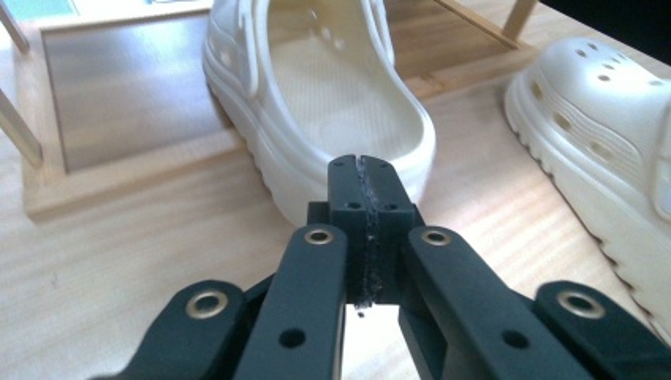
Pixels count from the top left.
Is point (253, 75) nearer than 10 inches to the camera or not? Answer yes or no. Yes.
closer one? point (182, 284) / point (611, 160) Point (182, 284).
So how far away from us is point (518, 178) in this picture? 10.0 inches.
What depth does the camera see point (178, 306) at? 2.4 inches.
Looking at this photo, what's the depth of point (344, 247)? 2.9 inches.
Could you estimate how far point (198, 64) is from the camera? 11.6 inches.
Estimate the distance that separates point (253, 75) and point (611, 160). 8.7 inches.
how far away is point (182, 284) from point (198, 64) 7.9 inches.
